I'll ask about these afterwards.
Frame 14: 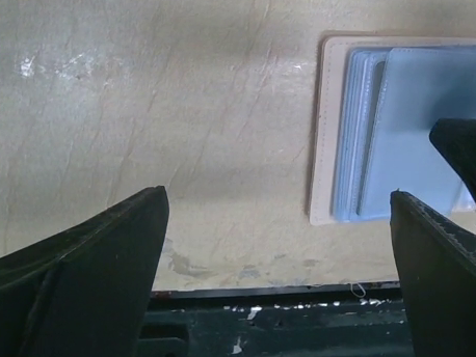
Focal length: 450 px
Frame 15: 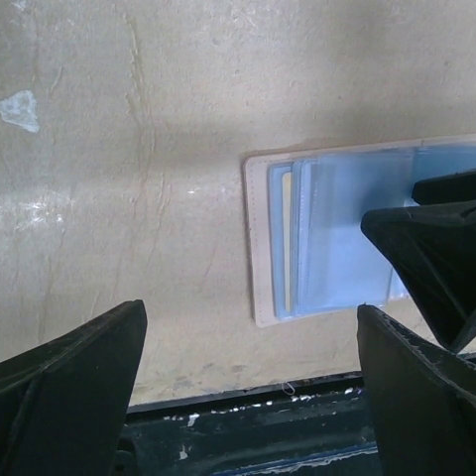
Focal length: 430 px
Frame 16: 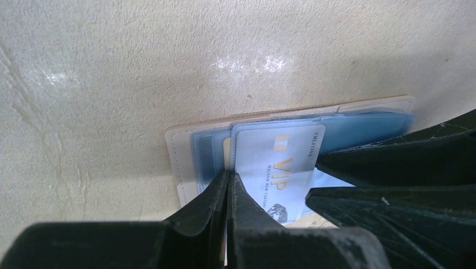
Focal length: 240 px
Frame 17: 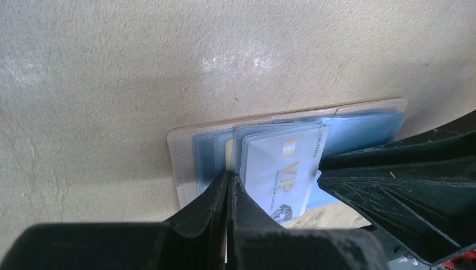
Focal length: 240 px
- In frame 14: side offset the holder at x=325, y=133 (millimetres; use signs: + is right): 21
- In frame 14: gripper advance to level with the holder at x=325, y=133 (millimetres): 66
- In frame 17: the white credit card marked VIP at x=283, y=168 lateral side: right
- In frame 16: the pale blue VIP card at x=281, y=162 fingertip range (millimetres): 35
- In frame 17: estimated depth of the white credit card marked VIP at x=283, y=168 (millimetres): 159
